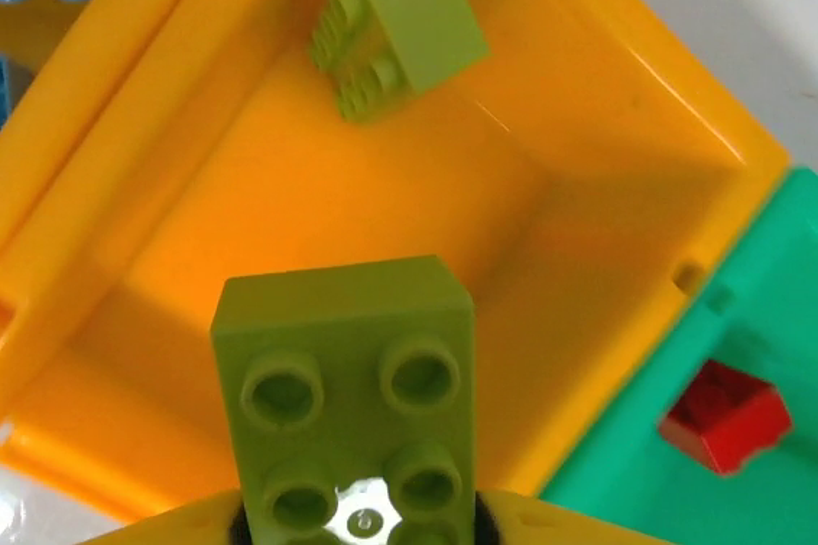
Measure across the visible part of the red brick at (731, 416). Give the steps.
Actual size ~ 3.5 cm
Opposite edges: (698, 461), (760, 379)
Size in the image = sqrt((760 - 698)**2 + (461 - 379)**2) = 103 px
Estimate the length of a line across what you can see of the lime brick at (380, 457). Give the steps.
Actual size ~ 3.3 cm
Opposite edges: (236, 461), (475, 455)
Size in the image = sqrt((475 - 236)**2 + (461 - 455)**2) = 239 px
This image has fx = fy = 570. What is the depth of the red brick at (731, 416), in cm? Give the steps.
Depth = focal length * actual size / size in the image = 570 * 3.5 / 103 = 19.4 cm
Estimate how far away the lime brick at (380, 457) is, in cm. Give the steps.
Depth = focal length * actual size / size in the image = 570 * 3.3 / 239 = 7.9 cm
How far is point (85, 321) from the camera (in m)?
0.17
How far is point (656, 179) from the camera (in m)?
0.14
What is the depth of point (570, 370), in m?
0.13
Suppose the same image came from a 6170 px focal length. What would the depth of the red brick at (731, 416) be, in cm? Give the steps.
Depth = focal length * actual size / size in the image = 6170 * 3.5 / 103 = 209.7 cm
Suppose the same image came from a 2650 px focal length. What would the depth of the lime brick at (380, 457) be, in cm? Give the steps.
Depth = focal length * actual size / size in the image = 2650 * 3.3 / 239 = 36.6 cm
